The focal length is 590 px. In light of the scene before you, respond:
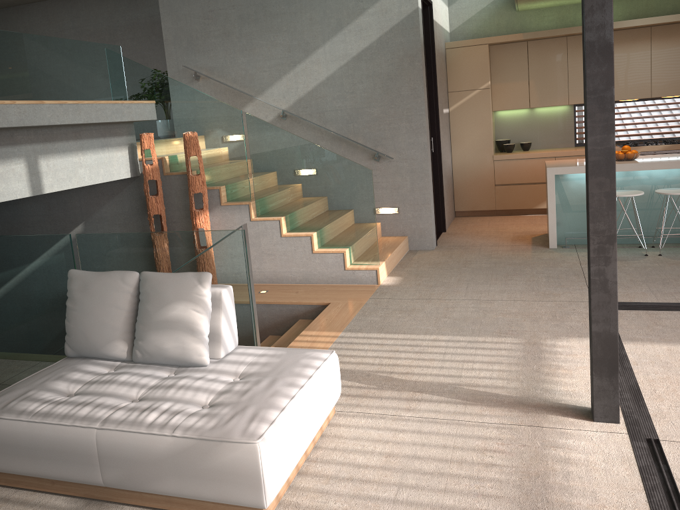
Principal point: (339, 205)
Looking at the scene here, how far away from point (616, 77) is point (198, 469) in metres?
7.70

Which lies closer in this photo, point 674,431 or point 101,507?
point 101,507

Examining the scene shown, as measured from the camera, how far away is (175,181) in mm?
6201

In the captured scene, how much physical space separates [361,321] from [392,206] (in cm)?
248

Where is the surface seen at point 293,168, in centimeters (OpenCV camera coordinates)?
(-46, -37, 586)

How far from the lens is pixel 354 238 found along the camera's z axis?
228 inches

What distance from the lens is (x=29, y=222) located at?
690 cm

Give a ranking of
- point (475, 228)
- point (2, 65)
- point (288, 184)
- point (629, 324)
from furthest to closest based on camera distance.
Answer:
point (475, 228)
point (288, 184)
point (2, 65)
point (629, 324)

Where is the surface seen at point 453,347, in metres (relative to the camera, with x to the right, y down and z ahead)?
(0.79, 0.98, 4.05)

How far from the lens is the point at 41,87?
4969mm

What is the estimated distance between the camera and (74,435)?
2.59 metres

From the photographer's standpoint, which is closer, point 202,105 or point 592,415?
point 592,415

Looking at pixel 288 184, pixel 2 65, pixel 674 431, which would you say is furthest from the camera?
pixel 288 184

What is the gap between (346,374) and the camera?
3.77 metres

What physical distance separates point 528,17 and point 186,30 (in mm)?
4900

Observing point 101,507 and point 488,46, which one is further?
point 488,46

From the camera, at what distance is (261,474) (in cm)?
232

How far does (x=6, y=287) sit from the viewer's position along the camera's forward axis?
4.44m

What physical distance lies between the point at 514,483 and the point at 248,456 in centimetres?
116

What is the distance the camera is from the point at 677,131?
842cm

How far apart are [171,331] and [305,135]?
172 inches

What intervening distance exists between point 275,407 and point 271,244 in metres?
3.47

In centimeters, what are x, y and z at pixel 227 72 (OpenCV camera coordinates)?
(-141, -167, 735)
